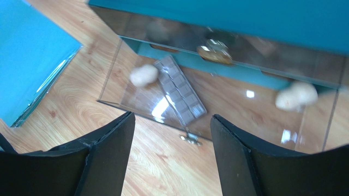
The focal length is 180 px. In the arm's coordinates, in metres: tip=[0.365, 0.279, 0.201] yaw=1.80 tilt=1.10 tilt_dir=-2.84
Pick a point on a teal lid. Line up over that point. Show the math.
Teal lid: pixel (229, 16)
Where the gripper would land: (188, 127)
Gap right in the image ≈ 0.058 m
Gap up in the image ≈ 0.102 m
Image right, in the arm's axes = (cos(yaw), sin(yaw)) = (cos(1.80), sin(1.80)) = (-0.227, 0.974)
Image up, in the arm's axes = (-sin(yaw), cos(yaw)) = (-0.974, -0.227)
Move = gap right × image right + gap up × image up = 0.058 × (-0.227, 0.974) + 0.102 × (-0.974, -0.227) = (-0.113, 0.033) m
Goal = tip + move = (0.365, 0.279) + (-0.113, 0.033) = (0.252, 0.312) m
Length of the move = √((-0.113)² + 0.033²) = 0.118 m
Lined up to begin with (within 0.02 m)? 0.118 ≥ 0.02, so no
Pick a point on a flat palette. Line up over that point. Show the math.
Flat palette: pixel (180, 91)
Where the gripper would land: (188, 127)
Gap right in the image ≈ -0.011 m
Gap up in the image ≈ 0.062 m
Image right, in the arm's axes = (cos(yaw), sin(yaw)) = (cos(1.80), sin(1.80)) = (-0.227, 0.974)
Image up, in the arm's axes = (-sin(yaw), cos(yaw)) = (-0.974, -0.227)
Move = gap right × image right + gap up × image up = -0.011 × (-0.227, 0.974) + 0.062 × (-0.974, -0.227) = (-0.058, -0.025) m
Goal = tip + move = (0.365, 0.279) + (-0.058, -0.025) = (0.307, 0.254) m
Length of the move = √((-0.058)² + (-0.025)²) = 0.063 m
Lined up to begin with (within 0.02 m)? 0.063 ≥ 0.02, so no
